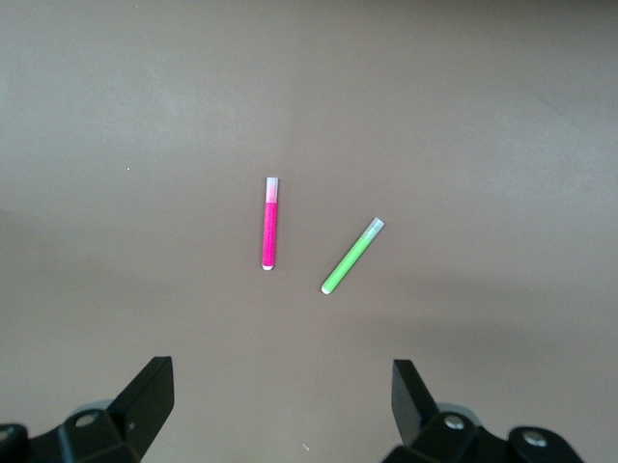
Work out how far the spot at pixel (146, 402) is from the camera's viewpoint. 125 millimetres from the camera.
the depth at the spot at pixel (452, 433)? It's about 100 millimetres away.
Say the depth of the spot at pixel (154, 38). Roughly 513 millimetres from the viewpoint.
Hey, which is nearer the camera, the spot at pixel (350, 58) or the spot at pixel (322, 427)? It looks like the spot at pixel (350, 58) is nearer.
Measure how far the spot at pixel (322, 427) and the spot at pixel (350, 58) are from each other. Best guess: 553 millimetres.
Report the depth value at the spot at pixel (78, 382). I'd say 590 millimetres.
